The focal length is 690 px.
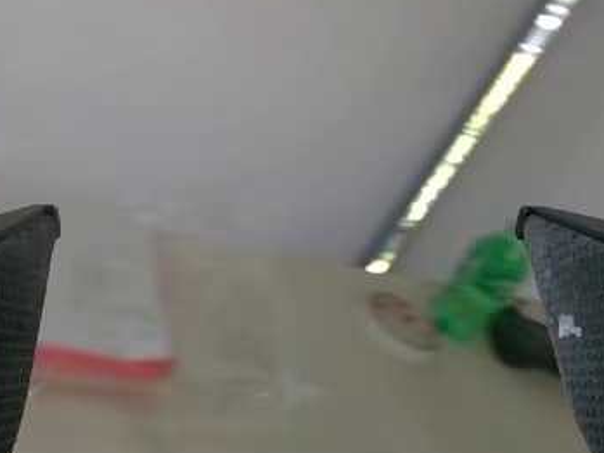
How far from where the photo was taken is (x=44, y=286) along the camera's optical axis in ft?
0.322

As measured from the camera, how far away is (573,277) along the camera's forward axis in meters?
0.096

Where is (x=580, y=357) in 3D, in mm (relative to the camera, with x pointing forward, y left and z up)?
(95, -36, -17)

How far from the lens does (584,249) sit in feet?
0.304

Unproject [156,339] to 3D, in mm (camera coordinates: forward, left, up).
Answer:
(481, 103, -80)

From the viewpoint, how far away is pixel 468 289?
762 millimetres

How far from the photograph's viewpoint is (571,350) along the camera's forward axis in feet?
0.317

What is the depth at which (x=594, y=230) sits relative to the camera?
0.298 ft

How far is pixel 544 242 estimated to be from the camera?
4.11 inches

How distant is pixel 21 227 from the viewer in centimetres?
8.8

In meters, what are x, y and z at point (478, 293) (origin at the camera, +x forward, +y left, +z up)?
(0.757, -0.185, -0.070)

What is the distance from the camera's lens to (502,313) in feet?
2.654
